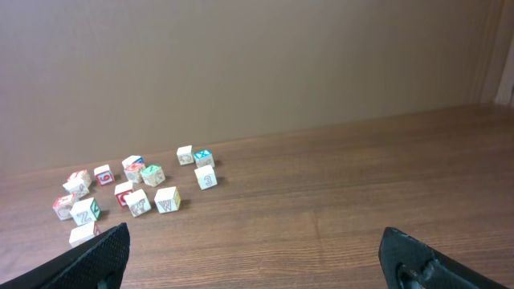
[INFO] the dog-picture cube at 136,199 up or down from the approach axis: Down.
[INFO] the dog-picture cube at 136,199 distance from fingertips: 380 mm.
